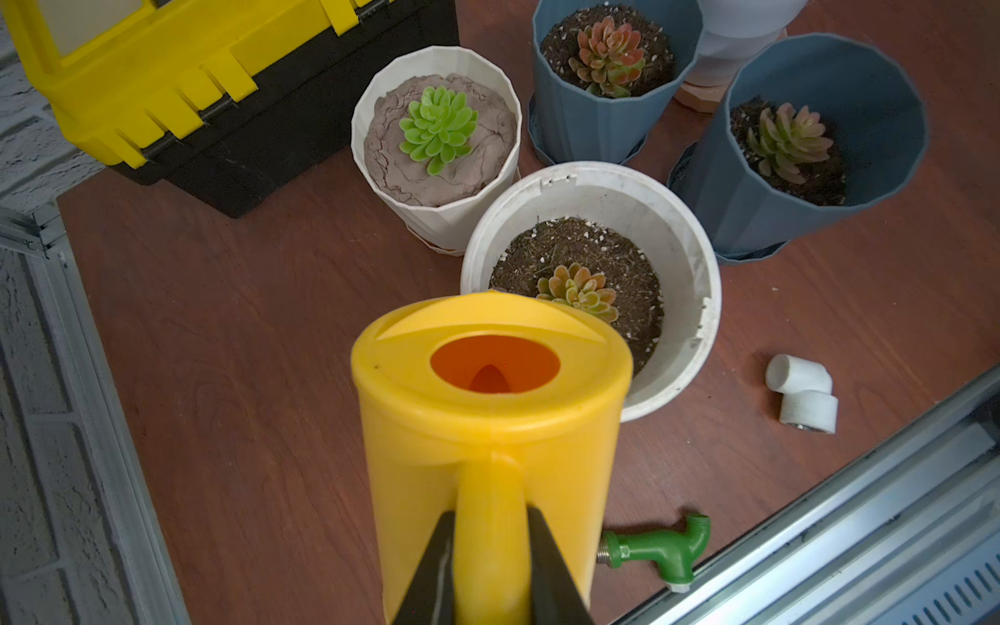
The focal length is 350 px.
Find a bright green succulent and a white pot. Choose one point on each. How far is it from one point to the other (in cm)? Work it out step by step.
Bright green succulent: at (439, 126), depth ≈ 27.8 cm
White pot: at (605, 194), depth ≈ 26.1 cm
Difference in the image plane ≈ 13.8 cm
Depth difference = 27.8 − 26.1 = 1.7 cm
Distance = √(difference in the image plane² + depth difference²) = √(13.8² + 1.7²) = 13.9 cm
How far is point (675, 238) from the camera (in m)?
0.248
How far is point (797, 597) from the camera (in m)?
0.311
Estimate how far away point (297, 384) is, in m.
0.381
